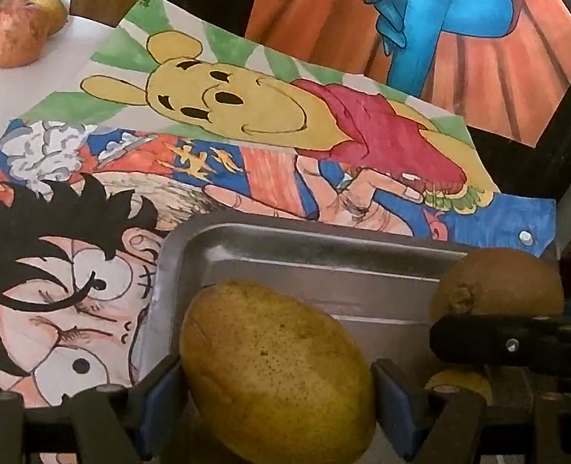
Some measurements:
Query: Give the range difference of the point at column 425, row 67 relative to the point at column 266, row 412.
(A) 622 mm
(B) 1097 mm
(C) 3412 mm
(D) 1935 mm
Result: (A) 622 mm
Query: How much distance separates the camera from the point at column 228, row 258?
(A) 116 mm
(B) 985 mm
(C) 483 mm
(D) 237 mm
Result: (D) 237 mm
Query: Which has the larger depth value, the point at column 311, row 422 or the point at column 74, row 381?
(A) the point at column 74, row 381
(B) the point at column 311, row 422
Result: (A) the point at column 74, row 381
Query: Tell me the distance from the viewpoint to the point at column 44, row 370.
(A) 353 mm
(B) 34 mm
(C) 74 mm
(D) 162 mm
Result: (D) 162 mm
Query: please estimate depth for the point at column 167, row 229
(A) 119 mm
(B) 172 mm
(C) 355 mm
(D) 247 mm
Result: (D) 247 mm
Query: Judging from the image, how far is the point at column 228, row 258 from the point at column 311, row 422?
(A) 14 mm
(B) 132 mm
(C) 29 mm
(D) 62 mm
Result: (B) 132 mm
